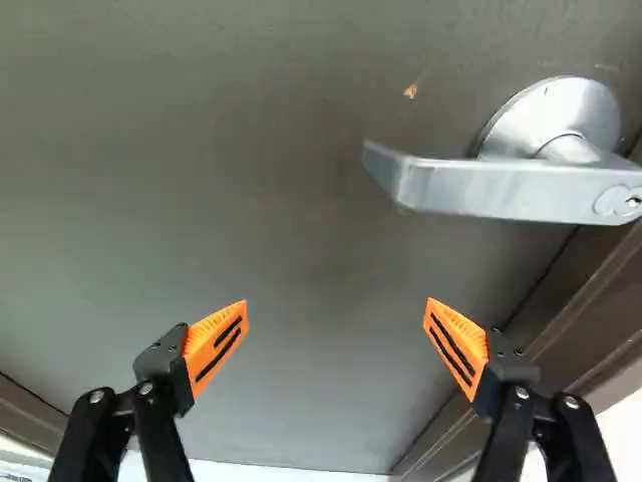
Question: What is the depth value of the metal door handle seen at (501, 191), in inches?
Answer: 4.3in

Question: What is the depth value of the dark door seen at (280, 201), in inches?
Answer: 7.7in

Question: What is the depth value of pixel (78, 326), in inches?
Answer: 13.2in

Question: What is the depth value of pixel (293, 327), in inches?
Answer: 11.6in

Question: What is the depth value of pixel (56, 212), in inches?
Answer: 8.5in

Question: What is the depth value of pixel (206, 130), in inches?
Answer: 6.6in

